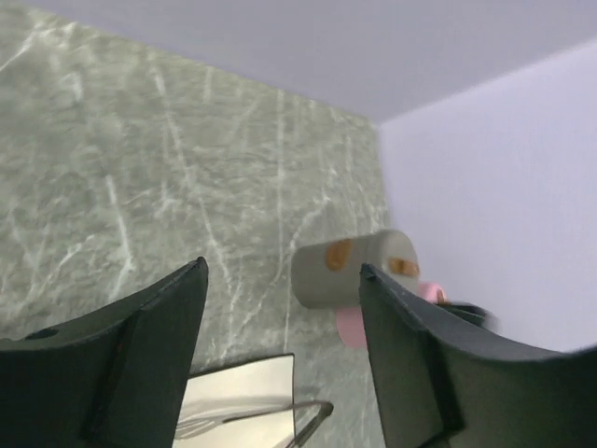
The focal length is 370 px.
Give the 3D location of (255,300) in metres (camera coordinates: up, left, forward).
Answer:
(-0.102, 0.058, 0.506)

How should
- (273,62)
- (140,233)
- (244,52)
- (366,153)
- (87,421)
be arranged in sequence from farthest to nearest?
1. (366,153)
2. (273,62)
3. (244,52)
4. (140,233)
5. (87,421)

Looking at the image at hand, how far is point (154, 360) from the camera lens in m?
0.095

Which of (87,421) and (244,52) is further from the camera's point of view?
(244,52)

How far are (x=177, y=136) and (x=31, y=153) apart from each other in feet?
0.535

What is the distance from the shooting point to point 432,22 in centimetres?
52.3

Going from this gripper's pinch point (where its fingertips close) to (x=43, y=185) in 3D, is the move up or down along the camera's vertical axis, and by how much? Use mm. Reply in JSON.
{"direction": "up", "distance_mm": 56}

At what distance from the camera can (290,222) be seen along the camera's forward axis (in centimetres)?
59.1

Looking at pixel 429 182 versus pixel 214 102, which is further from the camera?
pixel 429 182

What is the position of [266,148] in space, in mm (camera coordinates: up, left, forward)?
(123, 49, 579)

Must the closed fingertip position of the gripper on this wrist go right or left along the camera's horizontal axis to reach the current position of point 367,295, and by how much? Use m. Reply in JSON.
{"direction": "right", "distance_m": 0.031}

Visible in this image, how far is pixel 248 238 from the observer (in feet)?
1.696

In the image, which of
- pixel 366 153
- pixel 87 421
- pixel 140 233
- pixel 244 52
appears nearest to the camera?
pixel 87 421

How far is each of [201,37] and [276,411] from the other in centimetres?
49.0

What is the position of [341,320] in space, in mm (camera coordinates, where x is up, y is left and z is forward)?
(-163, -77, 634)

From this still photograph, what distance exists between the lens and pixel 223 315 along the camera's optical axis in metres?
0.460

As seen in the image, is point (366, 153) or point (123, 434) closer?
point (123, 434)

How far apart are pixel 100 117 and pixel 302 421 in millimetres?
482

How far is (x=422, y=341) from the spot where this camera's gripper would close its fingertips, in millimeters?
81

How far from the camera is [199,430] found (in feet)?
1.286

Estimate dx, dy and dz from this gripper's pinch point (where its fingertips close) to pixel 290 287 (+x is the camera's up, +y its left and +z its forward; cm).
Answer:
(-7.7, 0.4, 41.5)

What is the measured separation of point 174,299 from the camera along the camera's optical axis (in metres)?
0.110

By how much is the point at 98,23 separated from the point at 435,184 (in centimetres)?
71.7

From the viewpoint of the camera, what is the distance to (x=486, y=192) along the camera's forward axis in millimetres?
784

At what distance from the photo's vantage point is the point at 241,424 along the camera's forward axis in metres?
0.434

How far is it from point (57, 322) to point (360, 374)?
51.0cm

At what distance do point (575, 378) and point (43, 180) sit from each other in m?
0.401
